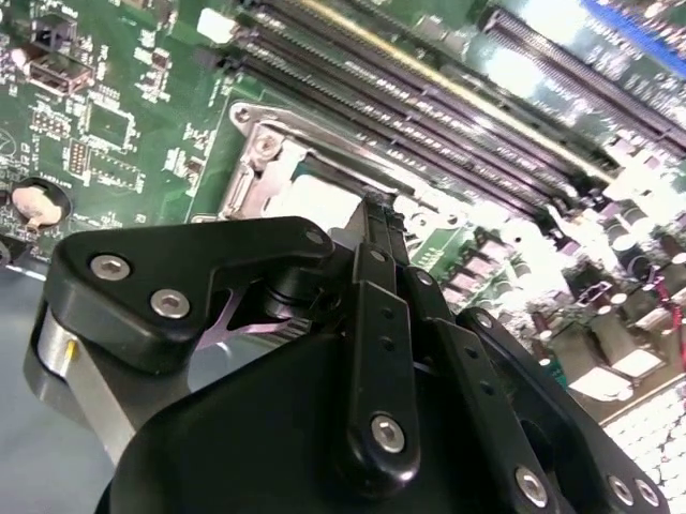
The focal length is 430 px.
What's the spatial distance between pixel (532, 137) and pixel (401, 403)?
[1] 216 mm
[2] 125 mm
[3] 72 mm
2
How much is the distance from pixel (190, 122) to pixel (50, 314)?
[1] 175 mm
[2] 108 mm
2
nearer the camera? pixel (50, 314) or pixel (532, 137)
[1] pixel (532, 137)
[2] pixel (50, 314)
2
